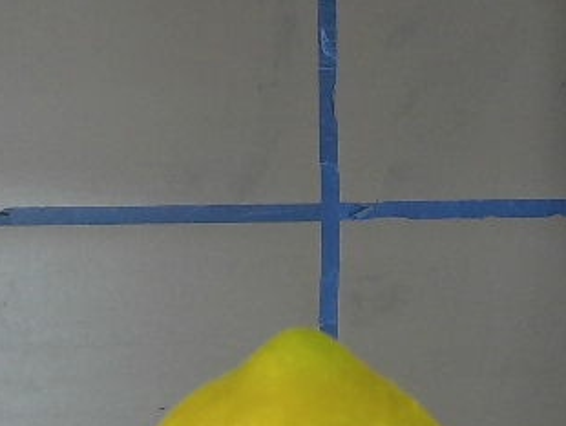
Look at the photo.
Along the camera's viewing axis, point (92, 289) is 463 millimetres out.
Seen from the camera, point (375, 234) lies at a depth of 466 millimetres.
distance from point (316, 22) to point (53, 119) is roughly 150 millimetres
